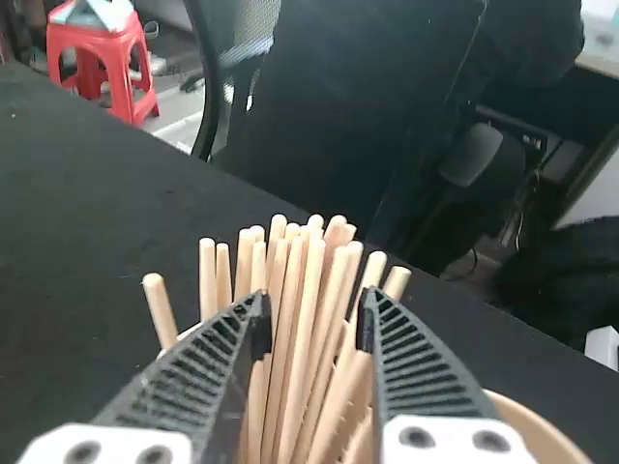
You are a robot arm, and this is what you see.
pixel (40, 203) depth estimate: 39.7 centimetres
line length pixel (138, 301) to pixel (140, 238): 6.5 centimetres
pixel (233, 204) distance from pixel (457, 434): 37.2 centimetres
measured depth of pixel (140, 238): 37.9 centimetres
distance from pixel (40, 203) to pixel (270, 215): 20.7 centimetres
